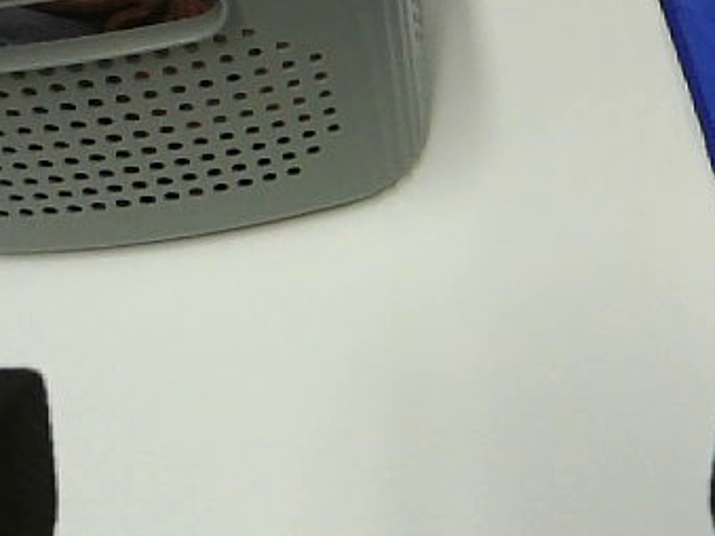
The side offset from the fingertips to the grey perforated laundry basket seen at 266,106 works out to 0.04 m to the left.
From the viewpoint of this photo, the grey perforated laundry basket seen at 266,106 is 0.39 m away.
